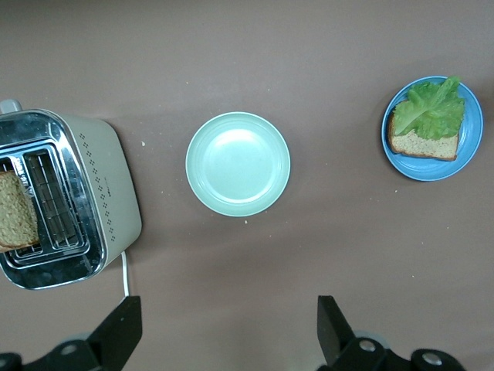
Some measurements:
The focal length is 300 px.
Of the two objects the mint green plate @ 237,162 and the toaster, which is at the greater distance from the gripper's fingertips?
mint green plate
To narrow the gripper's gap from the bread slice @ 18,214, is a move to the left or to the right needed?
left
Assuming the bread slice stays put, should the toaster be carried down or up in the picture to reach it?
down
